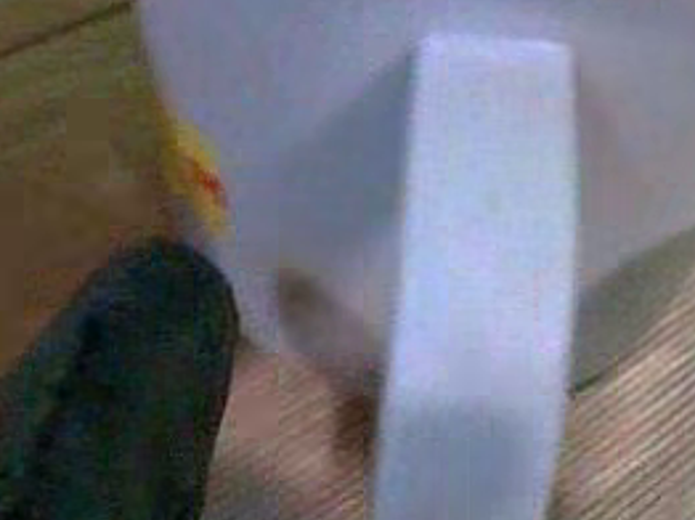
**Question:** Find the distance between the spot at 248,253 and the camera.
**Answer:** Close to 5.2 in.

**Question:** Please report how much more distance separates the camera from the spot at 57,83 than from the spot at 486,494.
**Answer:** It's 3.5 in farther away.

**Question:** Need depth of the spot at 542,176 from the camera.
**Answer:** About 3.3 in.

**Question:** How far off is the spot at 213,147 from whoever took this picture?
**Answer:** Its depth is about 4.7 in.

